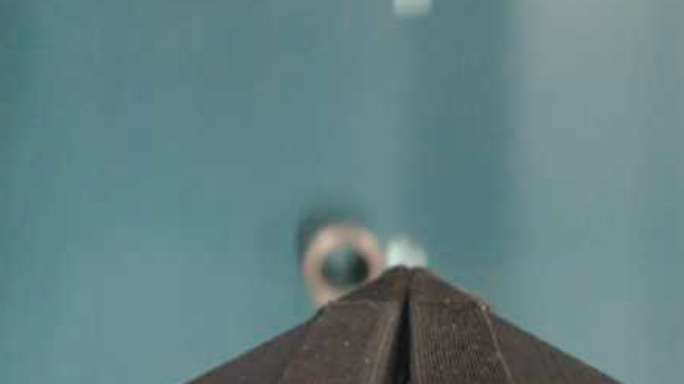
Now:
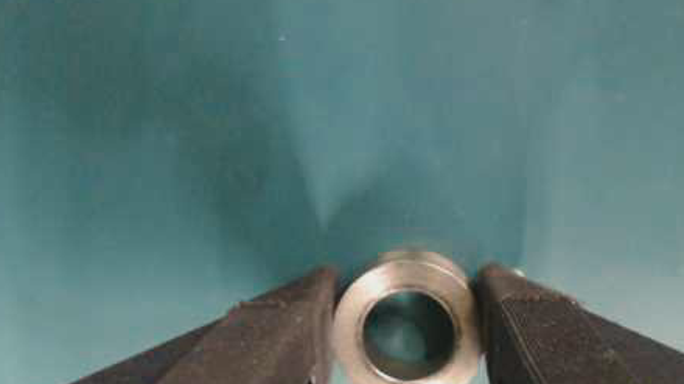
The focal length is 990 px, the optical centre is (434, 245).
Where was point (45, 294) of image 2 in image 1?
[145, 241]
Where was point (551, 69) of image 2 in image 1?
[424, 114]
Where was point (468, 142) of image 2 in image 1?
[382, 153]
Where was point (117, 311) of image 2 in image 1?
[185, 250]
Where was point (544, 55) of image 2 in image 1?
[421, 107]
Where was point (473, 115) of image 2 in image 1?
[384, 139]
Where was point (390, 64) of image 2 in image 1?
[340, 112]
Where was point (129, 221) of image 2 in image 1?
[195, 198]
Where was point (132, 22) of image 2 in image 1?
[204, 92]
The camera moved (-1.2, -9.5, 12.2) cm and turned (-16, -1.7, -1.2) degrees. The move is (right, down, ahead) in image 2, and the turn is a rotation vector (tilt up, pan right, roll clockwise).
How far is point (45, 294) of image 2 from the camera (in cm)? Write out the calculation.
Match in image 1: (145, 241)
Lens distortion: small
With the camera's turn undone = (145, 241) rotated by (16, 1.7, 1.2) degrees = (168, -48)
Disparity in y = -48 - 294 = -342 px
Pixels from centre = -48 - 245 = -293 px
Depth = (focal length * move down - pixels from centre * move ahead) / disparity = (990 * (-9.5) - (-293) * 12.2) / (-342) = (-9405 - (-3574.6)) / (-342) = -5830.4 / (-342) = 17.0 cm
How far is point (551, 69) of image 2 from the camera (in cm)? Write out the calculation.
Match in image 1: (424, 114)
Lens distortion: small
With the camera's turn undone = (424, 114) rotated by (16, 1.7, 1.2) degrees = (460, -186)
Disparity in y = -186 - 69 = -255 px
Pixels from centre = -186 - 245 = -431 px
Depth = (focal length * move down - pixels from centre * move ahead) / disparity = (990 * (-9.5) - (-431) * 12.2) / (-255) = (-9405 - (-5258.2)) / (-255) = -4146.8 / (-255) = 16.3 cm
